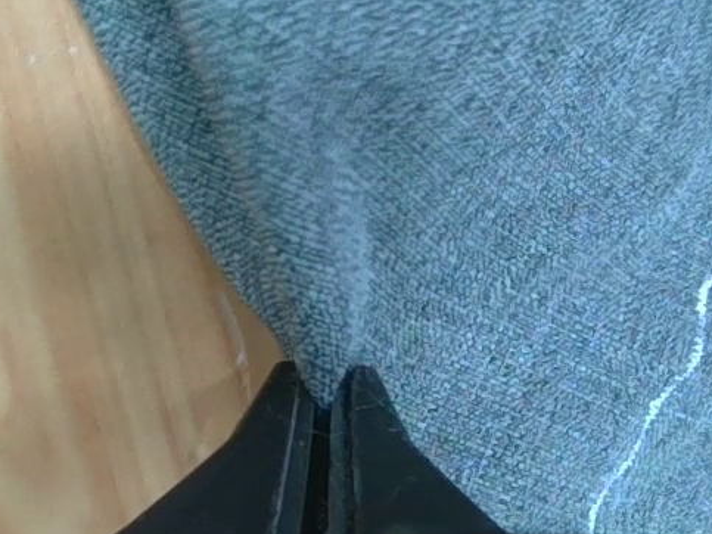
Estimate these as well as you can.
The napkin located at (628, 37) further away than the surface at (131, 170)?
Yes.

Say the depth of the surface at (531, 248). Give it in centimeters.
17.1 centimeters.

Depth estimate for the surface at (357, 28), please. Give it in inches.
5.9 inches.

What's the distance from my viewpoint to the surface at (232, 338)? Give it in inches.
5.9 inches.

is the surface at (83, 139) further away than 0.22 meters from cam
No.

